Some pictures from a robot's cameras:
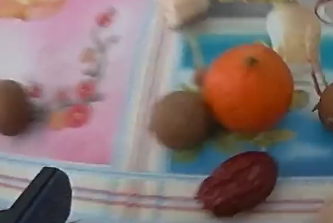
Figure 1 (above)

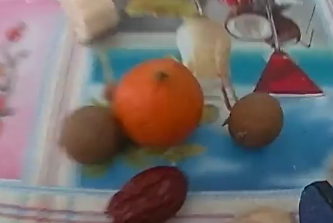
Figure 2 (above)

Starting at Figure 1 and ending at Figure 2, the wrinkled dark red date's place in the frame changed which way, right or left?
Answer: left
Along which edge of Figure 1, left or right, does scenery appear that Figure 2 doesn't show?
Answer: left
